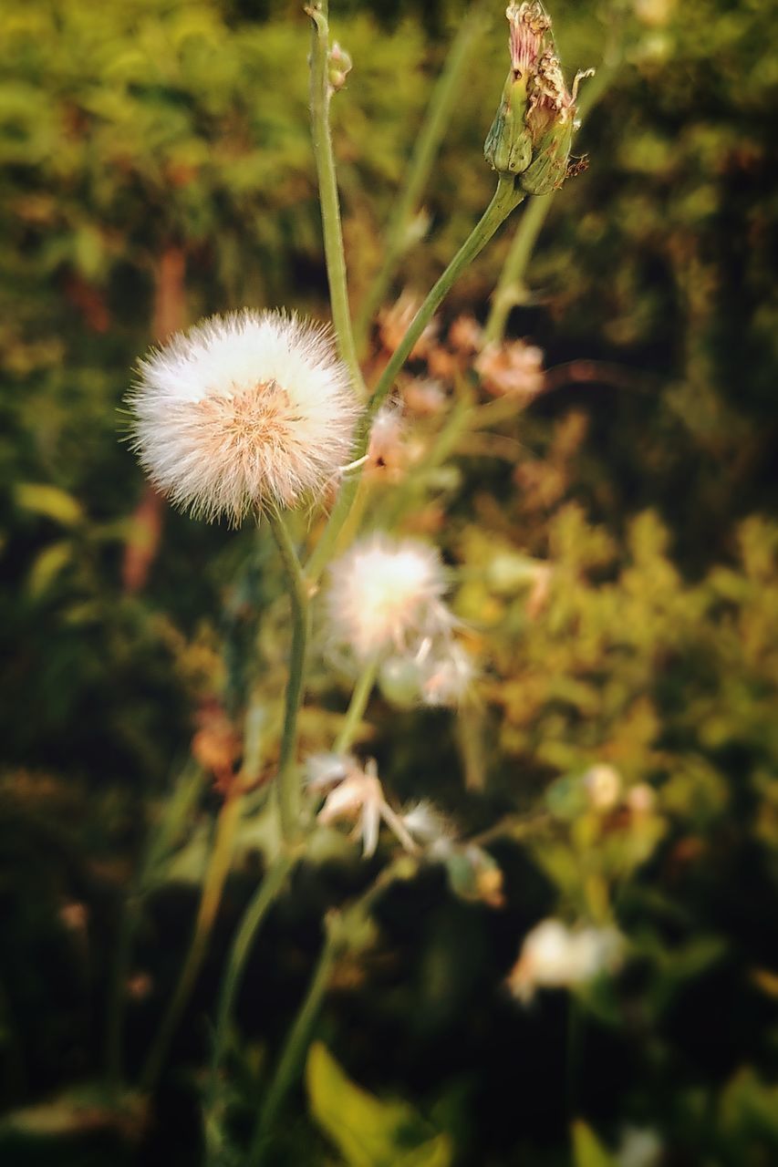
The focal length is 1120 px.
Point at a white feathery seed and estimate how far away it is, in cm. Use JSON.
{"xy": [242, 413], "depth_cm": 11.8}
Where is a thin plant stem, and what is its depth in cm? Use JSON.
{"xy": [404, 351], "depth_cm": 11.1}
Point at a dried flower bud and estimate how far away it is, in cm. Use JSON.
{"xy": [511, 369], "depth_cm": 19.1}
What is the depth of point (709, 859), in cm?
27.0
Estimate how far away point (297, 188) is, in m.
0.269
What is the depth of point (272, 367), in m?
0.118
